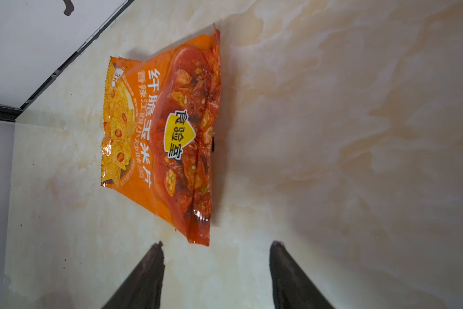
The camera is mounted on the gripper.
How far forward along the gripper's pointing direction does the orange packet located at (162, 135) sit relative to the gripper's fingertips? About 6.9 centimetres
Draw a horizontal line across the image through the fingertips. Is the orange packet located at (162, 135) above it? Yes
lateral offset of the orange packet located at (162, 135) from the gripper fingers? 3.7 centimetres left
